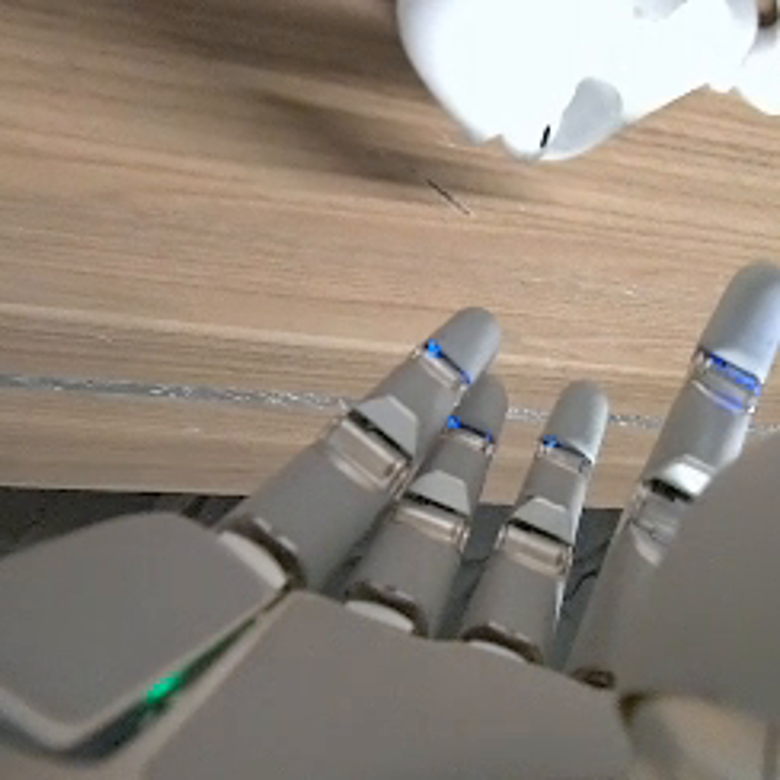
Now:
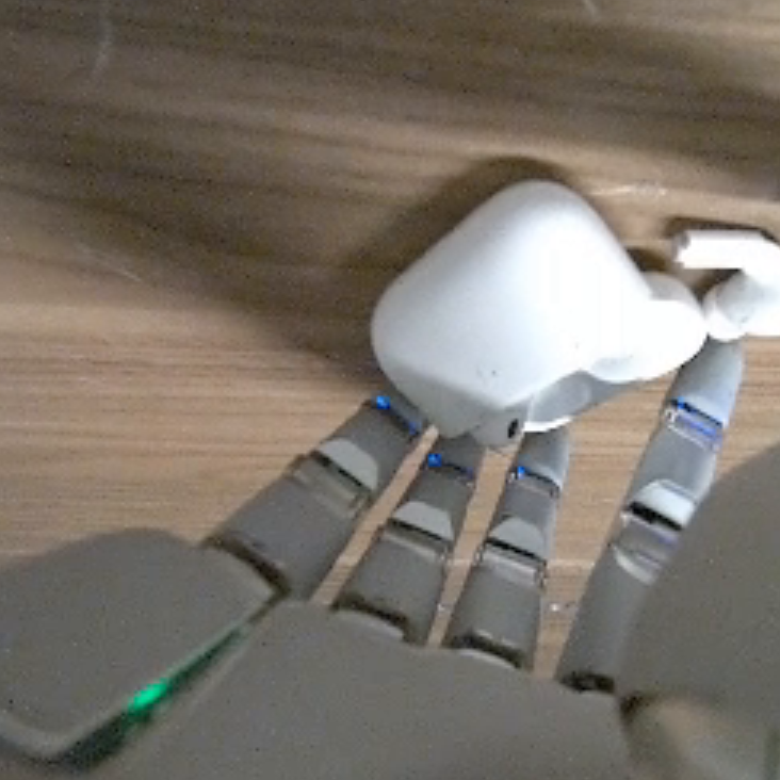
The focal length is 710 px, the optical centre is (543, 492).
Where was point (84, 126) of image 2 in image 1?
out of view
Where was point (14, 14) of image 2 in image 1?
out of view
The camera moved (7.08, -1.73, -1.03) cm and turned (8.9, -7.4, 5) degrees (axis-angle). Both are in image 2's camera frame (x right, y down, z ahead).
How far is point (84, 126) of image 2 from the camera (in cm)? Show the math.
Same point in image 1: out of view, so can't triangulate
Estimated depth: about 12.0 cm
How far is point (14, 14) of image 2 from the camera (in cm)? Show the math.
Same point in image 1: out of view, so can't triangulate
Estimated depth: about 10.3 cm
